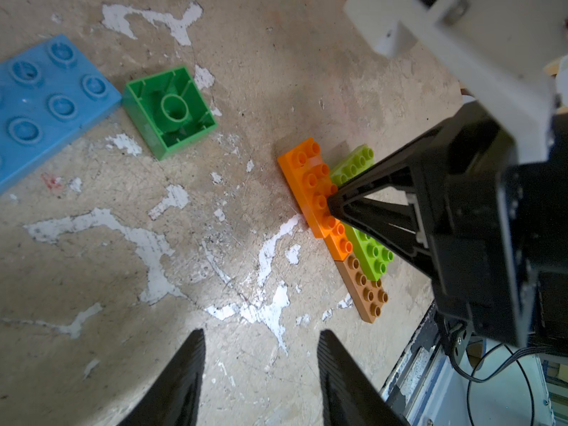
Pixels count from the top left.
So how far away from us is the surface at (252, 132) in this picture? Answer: 166 mm or so.
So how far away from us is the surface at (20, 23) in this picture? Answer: 93 mm or so.
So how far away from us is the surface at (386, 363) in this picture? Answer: 245 mm or so.
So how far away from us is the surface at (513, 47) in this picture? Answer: 82 mm or so.
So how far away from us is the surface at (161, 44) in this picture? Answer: 130 mm or so.
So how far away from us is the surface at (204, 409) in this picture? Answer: 129 mm or so.
